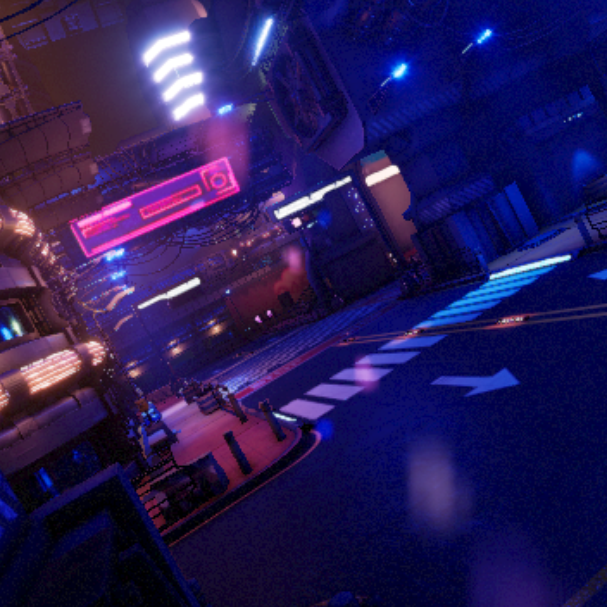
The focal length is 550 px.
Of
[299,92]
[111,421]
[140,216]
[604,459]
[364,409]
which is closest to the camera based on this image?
[604,459]

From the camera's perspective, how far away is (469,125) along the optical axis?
2776 cm

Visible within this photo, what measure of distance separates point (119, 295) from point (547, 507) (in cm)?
1883

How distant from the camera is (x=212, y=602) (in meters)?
7.98

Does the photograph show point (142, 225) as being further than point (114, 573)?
Yes

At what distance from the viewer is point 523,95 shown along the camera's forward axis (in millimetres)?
29163

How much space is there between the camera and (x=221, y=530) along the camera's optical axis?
1058cm

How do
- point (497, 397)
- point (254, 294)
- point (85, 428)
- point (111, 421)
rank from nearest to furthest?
point (497, 397) < point (85, 428) < point (111, 421) < point (254, 294)

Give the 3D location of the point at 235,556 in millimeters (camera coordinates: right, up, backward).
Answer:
(-1104, -4169, -9113)

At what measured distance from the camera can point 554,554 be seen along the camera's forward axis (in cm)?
529

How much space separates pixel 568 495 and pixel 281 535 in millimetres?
4683

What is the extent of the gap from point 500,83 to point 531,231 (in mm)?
8406

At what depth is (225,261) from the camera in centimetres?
6502

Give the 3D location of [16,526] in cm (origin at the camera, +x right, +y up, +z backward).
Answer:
(-185, -145, -364)

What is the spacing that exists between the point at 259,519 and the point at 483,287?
14.1 meters

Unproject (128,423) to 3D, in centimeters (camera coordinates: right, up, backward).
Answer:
(-940, -649, -3018)

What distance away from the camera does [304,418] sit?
616 inches

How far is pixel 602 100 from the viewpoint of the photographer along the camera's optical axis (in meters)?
27.7

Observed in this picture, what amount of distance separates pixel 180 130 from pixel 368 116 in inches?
683

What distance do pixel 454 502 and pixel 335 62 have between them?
67.3ft

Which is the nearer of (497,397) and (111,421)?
(497,397)

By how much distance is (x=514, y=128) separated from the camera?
1069 inches

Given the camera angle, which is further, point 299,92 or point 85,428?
point 299,92
